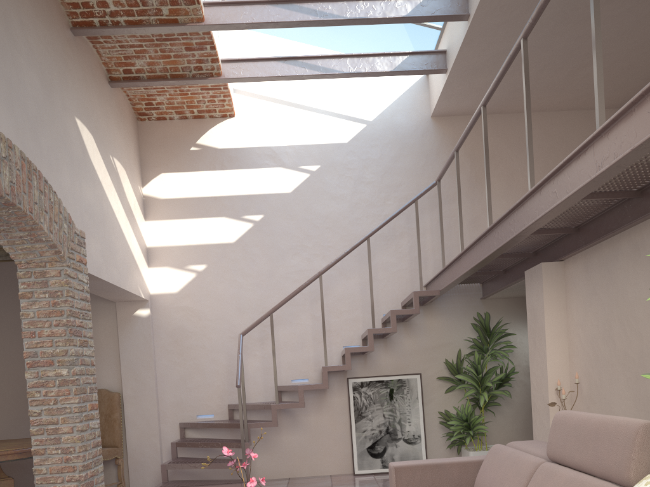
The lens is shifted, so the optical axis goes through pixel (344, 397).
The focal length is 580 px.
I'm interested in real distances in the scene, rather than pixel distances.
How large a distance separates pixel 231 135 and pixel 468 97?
2.79 meters

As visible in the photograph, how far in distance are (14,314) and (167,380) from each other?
1959mm

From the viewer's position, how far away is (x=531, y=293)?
16.4ft

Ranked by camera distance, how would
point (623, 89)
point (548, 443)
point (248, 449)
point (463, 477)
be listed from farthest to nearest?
point (623, 89) > point (463, 477) > point (248, 449) > point (548, 443)

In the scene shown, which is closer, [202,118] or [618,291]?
[618,291]

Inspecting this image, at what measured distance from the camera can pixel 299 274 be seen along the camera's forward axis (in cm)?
695

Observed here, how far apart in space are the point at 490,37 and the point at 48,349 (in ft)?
15.8

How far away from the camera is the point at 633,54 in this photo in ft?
19.1

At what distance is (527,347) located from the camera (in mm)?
7096

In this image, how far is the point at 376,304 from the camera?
23.0 ft

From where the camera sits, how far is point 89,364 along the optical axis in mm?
4882

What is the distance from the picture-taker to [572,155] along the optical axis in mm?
2881

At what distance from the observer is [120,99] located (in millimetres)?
6240

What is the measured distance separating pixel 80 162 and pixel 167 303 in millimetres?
2101

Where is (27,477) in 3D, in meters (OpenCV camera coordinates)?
(-3.80, 0.97, 6.89)

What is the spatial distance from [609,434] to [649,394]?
1.58 metres

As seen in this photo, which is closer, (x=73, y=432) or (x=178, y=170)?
(x=73, y=432)

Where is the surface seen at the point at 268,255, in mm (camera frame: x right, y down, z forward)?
(-919, -1702, 6926)

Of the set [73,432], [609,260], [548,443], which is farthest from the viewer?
[73,432]

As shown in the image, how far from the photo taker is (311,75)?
597cm

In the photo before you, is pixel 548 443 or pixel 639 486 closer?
pixel 639 486

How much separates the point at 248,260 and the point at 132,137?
1.87 meters

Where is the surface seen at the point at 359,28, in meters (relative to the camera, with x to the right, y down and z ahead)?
(0.17, -4.06, 6.33)
